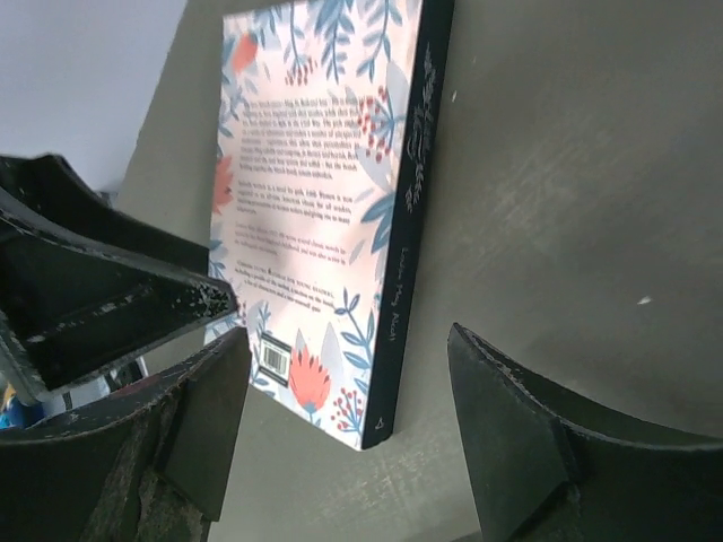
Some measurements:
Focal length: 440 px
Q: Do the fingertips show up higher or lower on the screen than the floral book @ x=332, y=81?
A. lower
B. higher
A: A
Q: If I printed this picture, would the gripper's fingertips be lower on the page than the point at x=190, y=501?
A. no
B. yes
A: A
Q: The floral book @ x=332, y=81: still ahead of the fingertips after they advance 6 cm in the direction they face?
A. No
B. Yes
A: B
